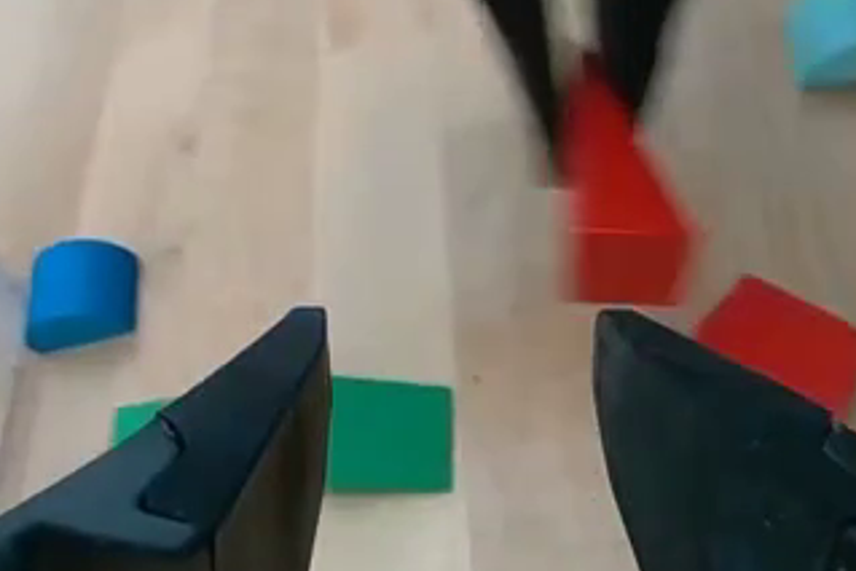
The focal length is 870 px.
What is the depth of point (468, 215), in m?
0.282
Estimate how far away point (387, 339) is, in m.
0.265
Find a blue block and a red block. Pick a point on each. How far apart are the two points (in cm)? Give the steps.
Blue block: at (81, 314), depth ≈ 28.2 cm
Red block: at (766, 328), depth ≈ 21.6 cm
Offset across the image ≈ 19.3 cm
Depth offset = 28.2 − 21.6 = 6.6 cm
Straight-line distance = √(offset across the image² + depth offset²) = √(19.3² + 6.6²) = 20.4 cm
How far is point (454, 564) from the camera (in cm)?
22.4
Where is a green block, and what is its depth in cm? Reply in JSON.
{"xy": [390, 427], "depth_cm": 24.3}
